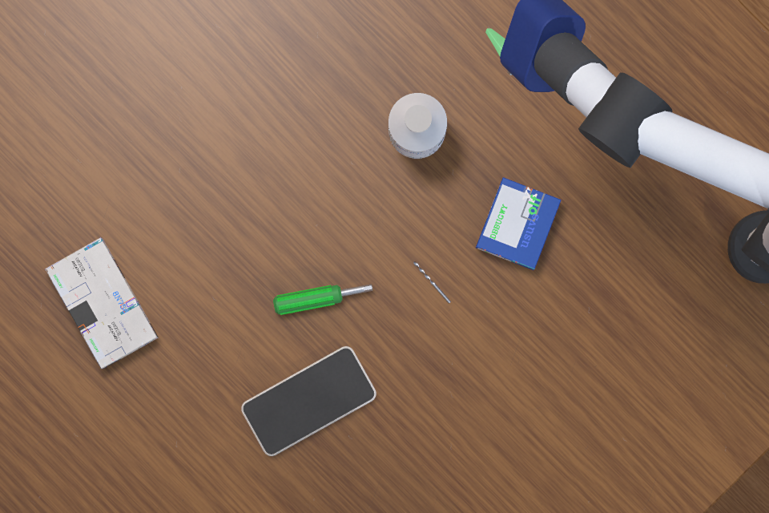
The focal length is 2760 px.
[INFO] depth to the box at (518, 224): 3.1 m
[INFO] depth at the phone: 3.2 m
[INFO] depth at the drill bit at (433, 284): 3.2 m
